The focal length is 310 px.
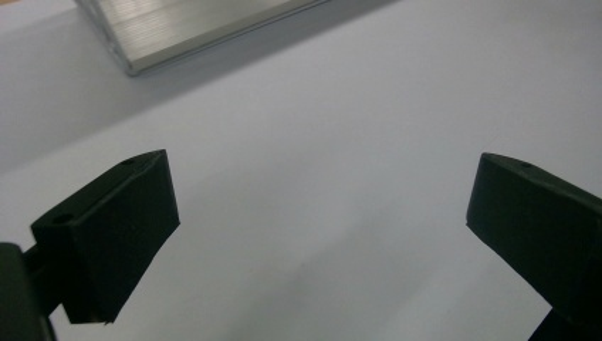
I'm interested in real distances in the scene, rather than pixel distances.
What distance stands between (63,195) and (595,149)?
1.114 ft

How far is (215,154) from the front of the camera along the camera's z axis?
199mm

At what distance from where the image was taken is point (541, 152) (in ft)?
0.663

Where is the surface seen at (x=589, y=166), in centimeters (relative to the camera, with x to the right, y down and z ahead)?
(18.5, -0.2, 19.6)

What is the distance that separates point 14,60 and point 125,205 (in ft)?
0.956

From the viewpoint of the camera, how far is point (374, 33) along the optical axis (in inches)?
11.37

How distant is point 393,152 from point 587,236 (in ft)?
0.464

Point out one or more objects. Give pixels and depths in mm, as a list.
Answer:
- metal rail [192, 27]: 268 mm

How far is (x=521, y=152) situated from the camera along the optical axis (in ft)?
0.663

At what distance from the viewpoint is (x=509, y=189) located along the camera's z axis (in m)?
0.079

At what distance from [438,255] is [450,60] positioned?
0.599ft

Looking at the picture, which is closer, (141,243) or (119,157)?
(141,243)

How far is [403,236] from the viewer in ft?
0.543

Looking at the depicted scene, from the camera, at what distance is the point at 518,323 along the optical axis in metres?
0.141

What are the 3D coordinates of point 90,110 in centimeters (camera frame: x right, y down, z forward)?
(-15.5, -4.5, 22.4)

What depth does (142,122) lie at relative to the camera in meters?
0.217

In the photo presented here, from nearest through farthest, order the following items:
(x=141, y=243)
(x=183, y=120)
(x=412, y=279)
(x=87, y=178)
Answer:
(x=141, y=243), (x=412, y=279), (x=87, y=178), (x=183, y=120)

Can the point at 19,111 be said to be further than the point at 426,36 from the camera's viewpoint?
No
